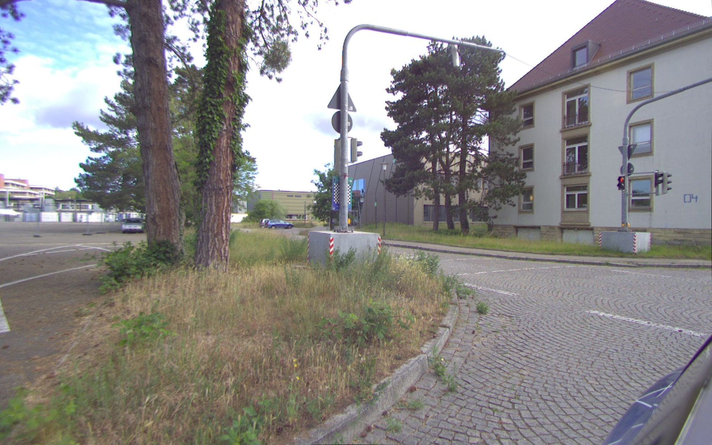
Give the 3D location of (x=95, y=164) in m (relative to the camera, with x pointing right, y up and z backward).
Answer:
(-25.06, 5.03, -36.12)

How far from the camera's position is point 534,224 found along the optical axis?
30728 millimetres

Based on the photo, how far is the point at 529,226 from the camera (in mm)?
31545

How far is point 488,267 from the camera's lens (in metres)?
11.3

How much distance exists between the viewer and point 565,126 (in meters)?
28.2

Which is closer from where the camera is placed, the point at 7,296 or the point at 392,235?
the point at 7,296

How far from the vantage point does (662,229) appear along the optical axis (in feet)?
74.8

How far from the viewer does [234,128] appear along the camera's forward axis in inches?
299

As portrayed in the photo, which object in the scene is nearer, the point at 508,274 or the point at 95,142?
the point at 508,274

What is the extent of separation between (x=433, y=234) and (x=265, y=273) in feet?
71.7

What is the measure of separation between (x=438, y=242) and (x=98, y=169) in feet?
113

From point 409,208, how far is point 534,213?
1764 cm

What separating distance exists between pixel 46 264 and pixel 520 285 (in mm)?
11982

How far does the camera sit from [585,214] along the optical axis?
26953 millimetres

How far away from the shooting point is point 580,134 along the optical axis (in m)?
27.5

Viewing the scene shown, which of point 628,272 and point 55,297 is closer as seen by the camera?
point 55,297

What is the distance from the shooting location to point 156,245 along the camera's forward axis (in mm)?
7842

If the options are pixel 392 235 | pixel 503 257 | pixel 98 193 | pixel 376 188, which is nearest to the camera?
pixel 503 257

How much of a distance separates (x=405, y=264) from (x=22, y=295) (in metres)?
6.96

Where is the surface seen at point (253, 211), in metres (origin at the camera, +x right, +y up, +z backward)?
(-17.40, 1.11, -65.85)

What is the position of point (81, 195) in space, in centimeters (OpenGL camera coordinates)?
(-2654, 211, -3625)

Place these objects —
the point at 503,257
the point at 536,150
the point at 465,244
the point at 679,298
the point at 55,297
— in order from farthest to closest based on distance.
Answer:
the point at 536,150, the point at 465,244, the point at 503,257, the point at 679,298, the point at 55,297

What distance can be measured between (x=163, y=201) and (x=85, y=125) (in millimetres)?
39873
